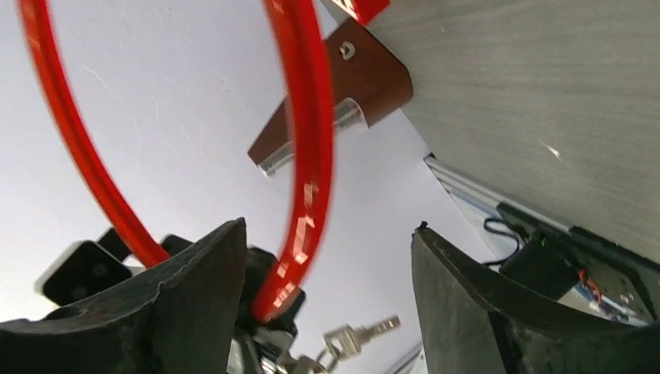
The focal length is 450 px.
At what distance from the camera does the surface at (481, 100) appear (centimetres)?
Around 37.9 cm
Give me the range from the camera to the surface at (371, 38). Report lengths in centimetres.
Around 49.6 cm
Kindly provide the distance between the surface at (101, 326) and the surface at (616, 85). Report lengths in centimetres.
Around 25.3 cm
Which one is closer to the lens, the surface at (400, 225) or the surface at (101, 326), in this image?
The surface at (101, 326)
Along the viewing direction, how far away is the surface at (616, 85) (centimetres)?
Around 22.5 cm
For this image, is the camera closer to the surface at (574, 134) or not, when compared with the surface at (565, 49)? Reply YES or NO.
NO
